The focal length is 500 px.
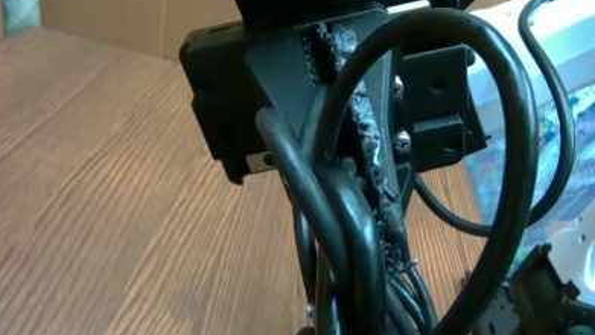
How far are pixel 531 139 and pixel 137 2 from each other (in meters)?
0.901

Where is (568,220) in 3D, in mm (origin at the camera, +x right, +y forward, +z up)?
(586, 1010, -113)

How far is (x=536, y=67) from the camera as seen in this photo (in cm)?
24.6

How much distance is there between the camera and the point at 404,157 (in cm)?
17.1

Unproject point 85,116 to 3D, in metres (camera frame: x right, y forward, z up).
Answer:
(-0.291, 0.723, 0.070)

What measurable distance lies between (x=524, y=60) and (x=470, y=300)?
0.646 ft

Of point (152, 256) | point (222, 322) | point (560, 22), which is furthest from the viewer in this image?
point (152, 256)

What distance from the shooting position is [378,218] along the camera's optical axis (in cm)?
12.0

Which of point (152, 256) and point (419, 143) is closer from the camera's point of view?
point (419, 143)

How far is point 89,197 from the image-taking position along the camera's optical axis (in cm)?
59.2

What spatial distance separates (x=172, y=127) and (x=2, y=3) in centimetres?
36.6

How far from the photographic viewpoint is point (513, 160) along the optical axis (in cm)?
8.2

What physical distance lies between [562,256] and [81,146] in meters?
0.576

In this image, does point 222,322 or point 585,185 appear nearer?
point 222,322

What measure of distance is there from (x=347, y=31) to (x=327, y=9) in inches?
0.85

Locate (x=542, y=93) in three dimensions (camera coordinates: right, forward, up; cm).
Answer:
(13.2, 25.4, 4.0)

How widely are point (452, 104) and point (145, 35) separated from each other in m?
0.819

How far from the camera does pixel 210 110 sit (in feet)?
0.608

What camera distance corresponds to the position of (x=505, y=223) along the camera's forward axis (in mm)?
84

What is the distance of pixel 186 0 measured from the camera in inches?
34.03

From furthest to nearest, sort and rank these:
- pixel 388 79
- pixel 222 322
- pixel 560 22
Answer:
pixel 222 322 > pixel 560 22 > pixel 388 79

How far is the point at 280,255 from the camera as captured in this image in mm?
575

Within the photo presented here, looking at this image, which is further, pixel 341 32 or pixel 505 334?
pixel 505 334
